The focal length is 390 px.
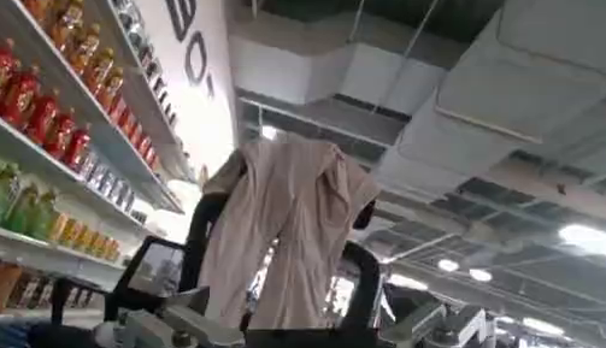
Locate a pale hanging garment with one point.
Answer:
(283, 228)

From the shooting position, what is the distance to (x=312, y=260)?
2.347ft

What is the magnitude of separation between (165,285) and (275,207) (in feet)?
2.932

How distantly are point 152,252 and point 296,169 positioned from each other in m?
0.991

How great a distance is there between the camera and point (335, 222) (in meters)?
0.751

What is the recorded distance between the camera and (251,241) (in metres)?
0.695

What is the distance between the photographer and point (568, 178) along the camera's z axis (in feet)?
9.692

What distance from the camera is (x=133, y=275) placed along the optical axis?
140.6 centimetres

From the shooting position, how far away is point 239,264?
672 millimetres

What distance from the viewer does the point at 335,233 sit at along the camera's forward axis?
0.743 metres

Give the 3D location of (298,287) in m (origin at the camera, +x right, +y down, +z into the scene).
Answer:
(-0.009, 0.202, 0.693)

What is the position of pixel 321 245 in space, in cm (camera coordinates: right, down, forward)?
(3.3, 13.3, 73.4)

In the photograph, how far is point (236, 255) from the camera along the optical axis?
673 millimetres
